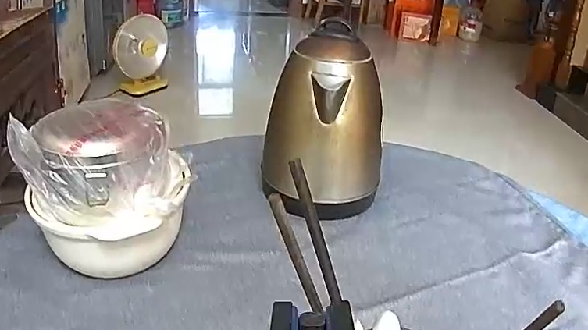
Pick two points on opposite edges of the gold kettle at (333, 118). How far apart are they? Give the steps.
Real size ≈ 13.4 cm
Opposite edges: (269, 114), (381, 121)
Size in the image = sqrt((381 - 269)^2 + (121 - 114)^2) = 112 px
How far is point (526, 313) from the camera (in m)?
0.467
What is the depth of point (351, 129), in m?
0.543
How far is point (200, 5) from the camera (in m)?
4.267
